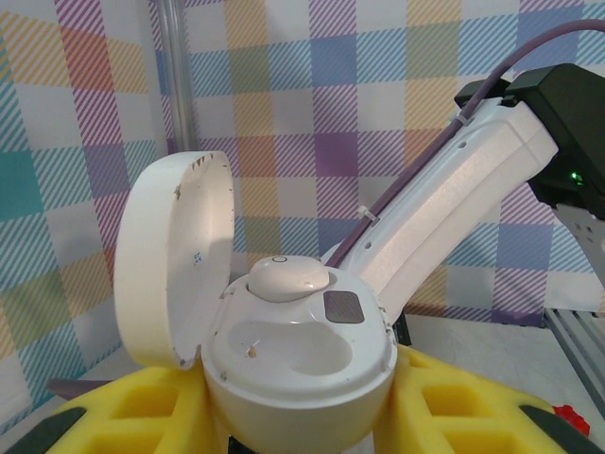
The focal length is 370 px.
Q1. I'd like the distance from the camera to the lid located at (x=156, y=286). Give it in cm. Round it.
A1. 6 cm.

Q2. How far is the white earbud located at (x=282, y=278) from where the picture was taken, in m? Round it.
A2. 0.08 m.

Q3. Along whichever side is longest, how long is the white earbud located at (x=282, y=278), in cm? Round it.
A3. 2 cm.

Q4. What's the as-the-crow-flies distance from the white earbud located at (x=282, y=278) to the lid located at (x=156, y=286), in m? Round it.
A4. 0.03 m.

